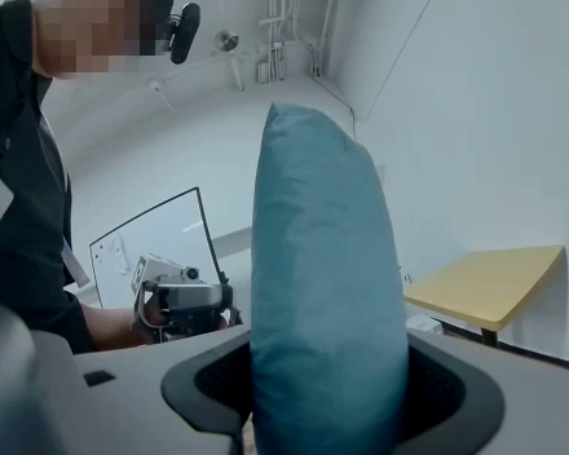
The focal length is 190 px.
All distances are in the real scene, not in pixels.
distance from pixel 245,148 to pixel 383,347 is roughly 198 centimeters
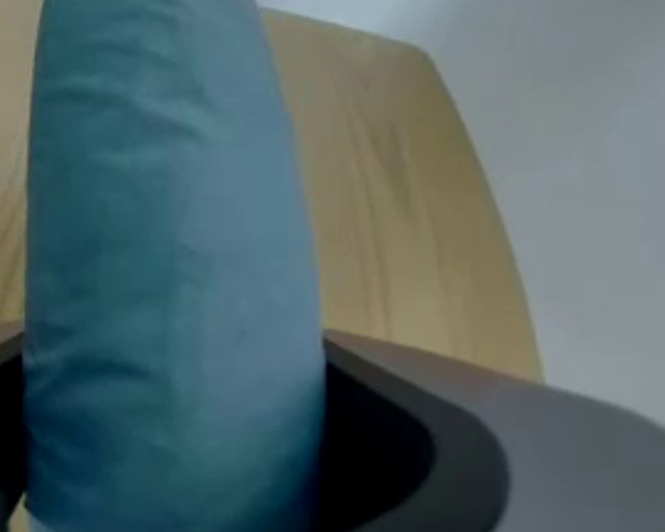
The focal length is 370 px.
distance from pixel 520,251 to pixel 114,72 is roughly 30 centimeters
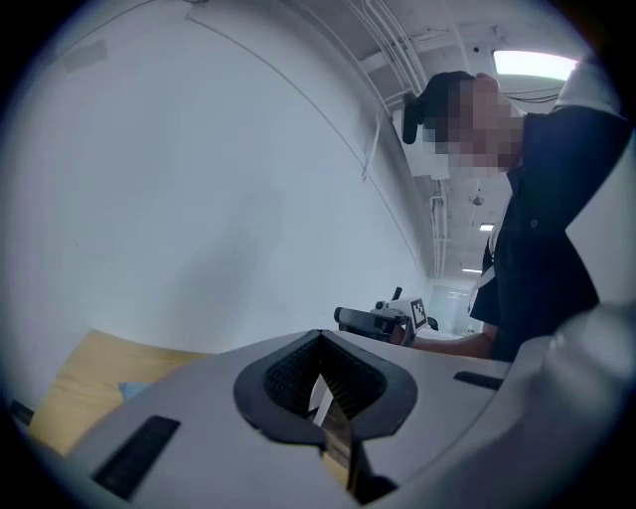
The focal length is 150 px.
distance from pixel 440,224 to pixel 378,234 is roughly 187 centimeters
